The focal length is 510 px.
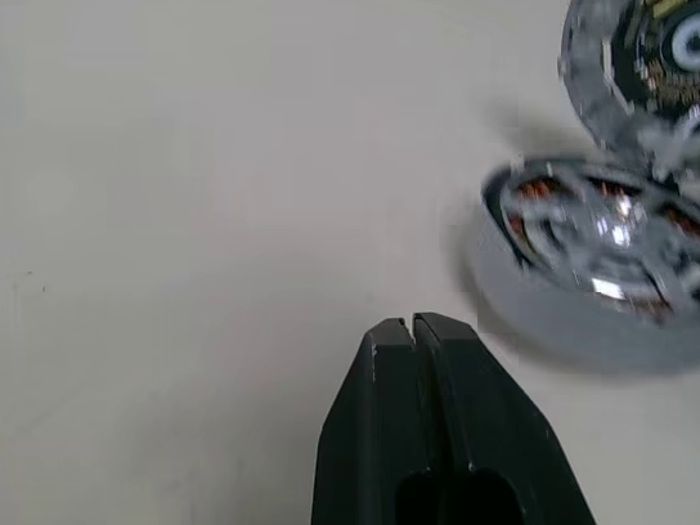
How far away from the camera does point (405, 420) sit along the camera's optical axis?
0.066m

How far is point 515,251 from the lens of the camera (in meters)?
0.164

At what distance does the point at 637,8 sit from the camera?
19.0cm

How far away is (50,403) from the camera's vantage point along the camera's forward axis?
139 millimetres

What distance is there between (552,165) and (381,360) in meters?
0.152

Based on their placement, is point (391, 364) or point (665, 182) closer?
point (391, 364)

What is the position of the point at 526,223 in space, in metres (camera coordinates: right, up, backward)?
(0.061, 0.013, -0.175)

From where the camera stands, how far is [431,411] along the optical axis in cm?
7.0

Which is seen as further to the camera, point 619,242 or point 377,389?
point 619,242

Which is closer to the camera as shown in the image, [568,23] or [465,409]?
[465,409]

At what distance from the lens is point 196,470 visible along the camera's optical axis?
0.129m

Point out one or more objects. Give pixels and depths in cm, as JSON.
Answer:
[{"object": "lid", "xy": [669, 48], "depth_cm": 18.8}]

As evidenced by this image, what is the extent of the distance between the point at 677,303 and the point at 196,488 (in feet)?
0.506

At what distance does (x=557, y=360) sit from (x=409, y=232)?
0.235ft

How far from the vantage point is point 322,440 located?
6.9 cm

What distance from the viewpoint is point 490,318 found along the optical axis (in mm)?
179

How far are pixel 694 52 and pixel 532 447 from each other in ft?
0.614

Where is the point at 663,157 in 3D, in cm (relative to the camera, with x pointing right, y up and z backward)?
(12.6, 4.2, -20.2)
